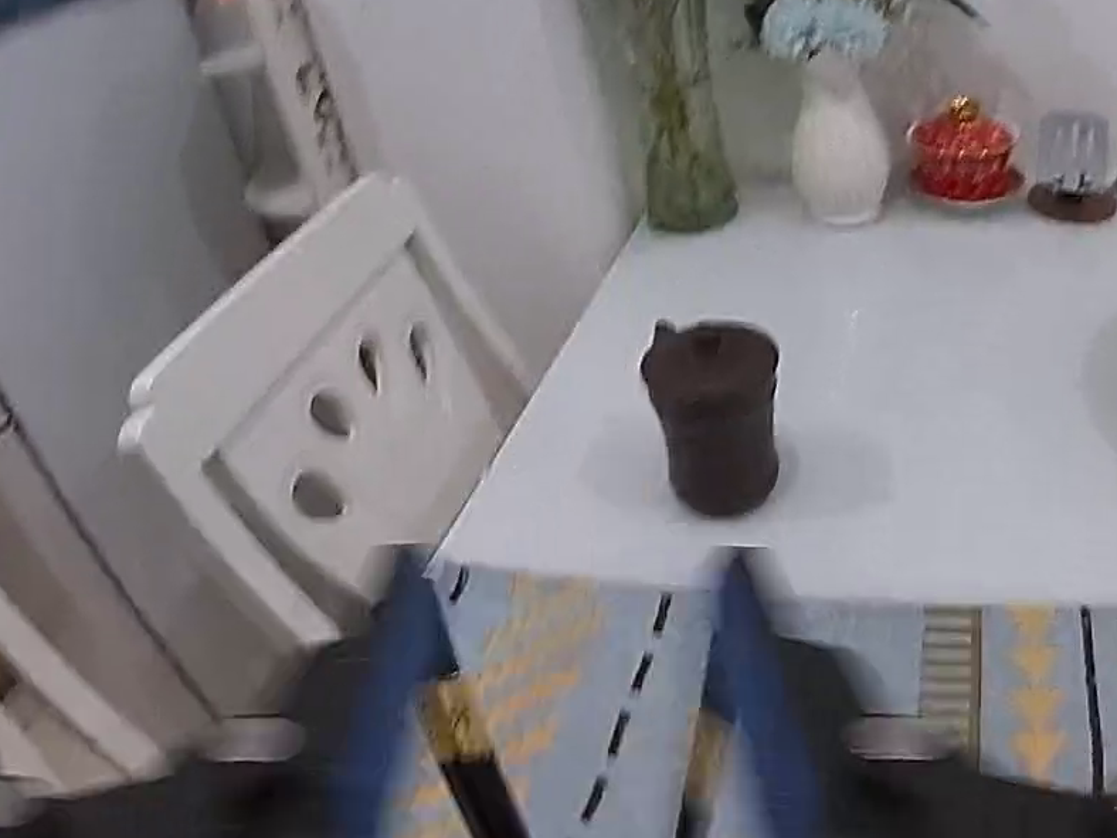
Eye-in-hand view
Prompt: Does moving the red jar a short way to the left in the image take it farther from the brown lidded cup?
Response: No.

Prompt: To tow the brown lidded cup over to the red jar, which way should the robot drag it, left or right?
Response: Right.

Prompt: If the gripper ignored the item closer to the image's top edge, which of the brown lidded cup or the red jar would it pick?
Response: The brown lidded cup.

